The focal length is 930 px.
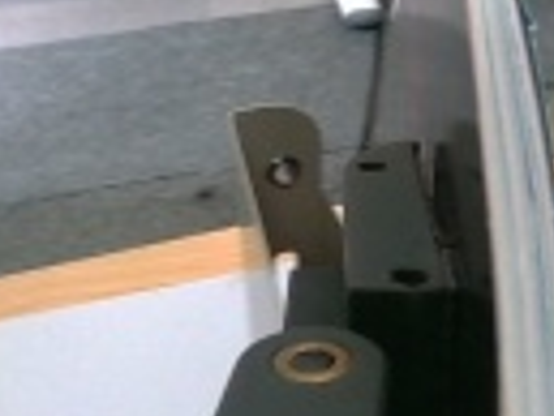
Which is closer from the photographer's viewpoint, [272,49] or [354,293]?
[354,293]

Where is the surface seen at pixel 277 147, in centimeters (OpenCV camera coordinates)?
(0.1, -1.5, 23.5)

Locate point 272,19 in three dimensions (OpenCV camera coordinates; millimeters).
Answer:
(-3, -345, 1723)

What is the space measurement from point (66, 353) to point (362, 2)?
1386 millimetres

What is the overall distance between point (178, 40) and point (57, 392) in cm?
135.1

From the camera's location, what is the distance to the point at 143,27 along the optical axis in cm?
171.1

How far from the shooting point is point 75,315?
0.41 metres

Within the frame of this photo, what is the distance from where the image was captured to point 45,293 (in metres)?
0.44

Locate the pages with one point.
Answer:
(526, 366)

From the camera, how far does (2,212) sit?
54.62 inches

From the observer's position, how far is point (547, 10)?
1.72m

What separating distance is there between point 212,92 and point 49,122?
0.864ft

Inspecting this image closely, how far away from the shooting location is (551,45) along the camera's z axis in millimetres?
1642

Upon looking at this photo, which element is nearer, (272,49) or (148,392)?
(148,392)

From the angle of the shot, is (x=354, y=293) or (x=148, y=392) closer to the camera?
(x=354, y=293)

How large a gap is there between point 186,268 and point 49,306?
0.207 ft

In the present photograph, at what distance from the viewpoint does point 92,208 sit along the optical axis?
1384 millimetres

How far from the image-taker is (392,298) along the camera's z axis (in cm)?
8.3
